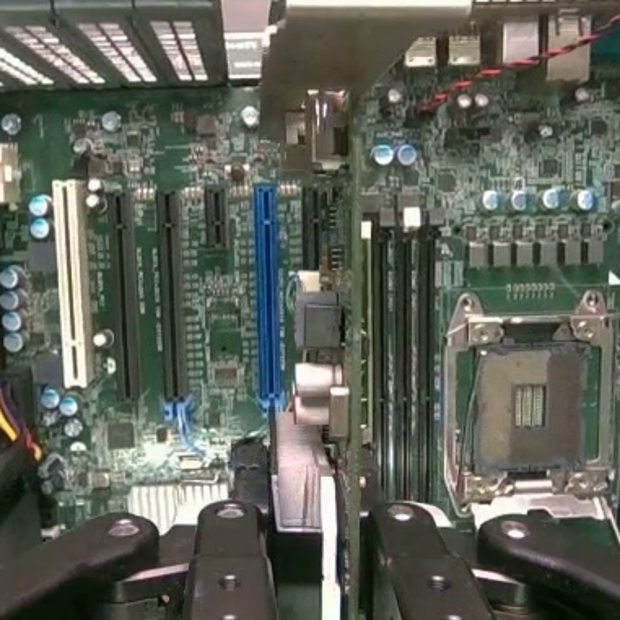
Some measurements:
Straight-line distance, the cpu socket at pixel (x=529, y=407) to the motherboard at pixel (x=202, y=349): 15 cm.
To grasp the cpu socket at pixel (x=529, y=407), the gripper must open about 8 cm.
